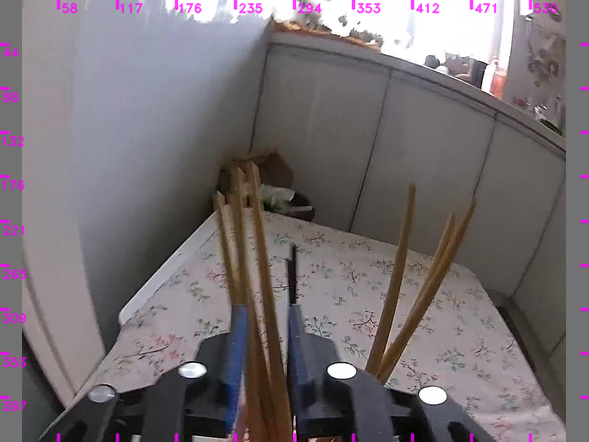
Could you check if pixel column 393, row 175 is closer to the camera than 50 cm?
no

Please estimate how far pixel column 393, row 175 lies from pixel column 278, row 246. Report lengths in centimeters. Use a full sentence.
The distance from pixel column 393, row 175 to pixel column 278, row 246 is 60.4 cm.

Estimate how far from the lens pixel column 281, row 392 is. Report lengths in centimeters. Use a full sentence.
Seen from the camera, pixel column 281, row 392 lies at a depth of 12.6 cm.

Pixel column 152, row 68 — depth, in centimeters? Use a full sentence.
The photo places pixel column 152, row 68 at a depth of 38.3 cm.

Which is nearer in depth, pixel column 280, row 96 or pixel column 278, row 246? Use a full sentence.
From the camera's viewpoint, the closer of pixel column 280, row 96 and pixel column 278, row 246 is pixel column 278, row 246.

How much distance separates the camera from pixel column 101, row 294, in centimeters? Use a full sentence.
Pixel column 101, row 294 lies at roughly 39.3 cm from the camera.

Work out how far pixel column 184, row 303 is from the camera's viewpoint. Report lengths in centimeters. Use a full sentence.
Along the camera's viewing axis, pixel column 184, row 303 is 32.5 cm out.

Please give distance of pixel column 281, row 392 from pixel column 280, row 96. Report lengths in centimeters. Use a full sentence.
Going straight from pixel column 281, row 392 to pixel column 280, row 96 covers 94.4 cm.

